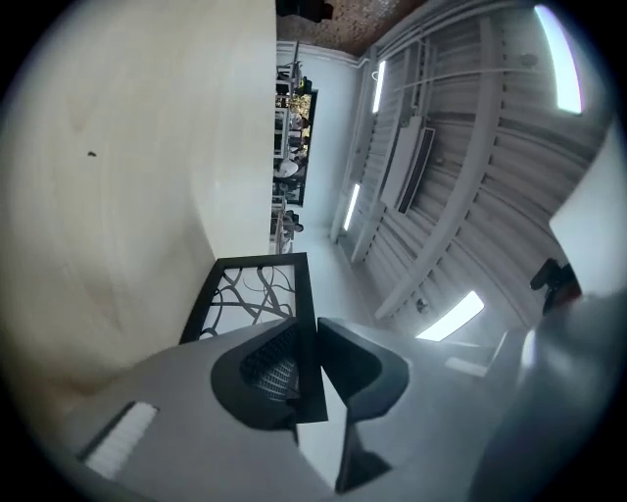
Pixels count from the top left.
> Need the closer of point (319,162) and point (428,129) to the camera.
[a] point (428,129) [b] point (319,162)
a
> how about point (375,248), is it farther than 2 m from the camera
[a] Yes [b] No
a
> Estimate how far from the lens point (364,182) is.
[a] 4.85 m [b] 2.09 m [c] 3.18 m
c
